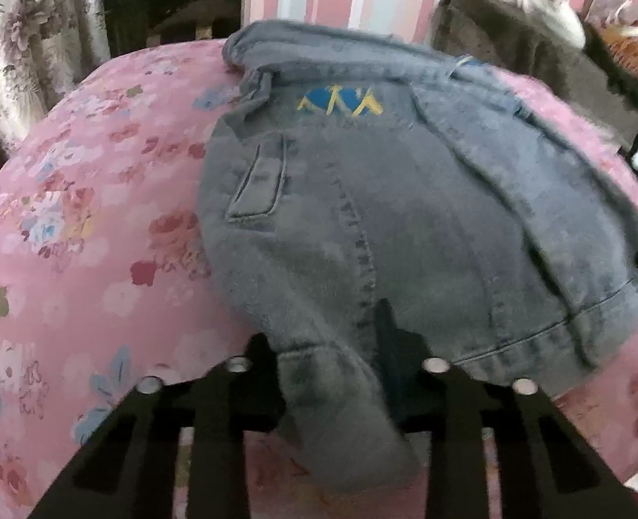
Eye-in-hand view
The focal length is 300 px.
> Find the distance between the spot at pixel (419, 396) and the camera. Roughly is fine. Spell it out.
Seven centimetres
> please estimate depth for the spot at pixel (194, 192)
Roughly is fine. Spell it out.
Nineteen centimetres
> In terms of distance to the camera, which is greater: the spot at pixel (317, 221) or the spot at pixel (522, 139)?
The spot at pixel (522, 139)
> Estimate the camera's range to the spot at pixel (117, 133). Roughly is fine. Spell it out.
Twenty-three centimetres
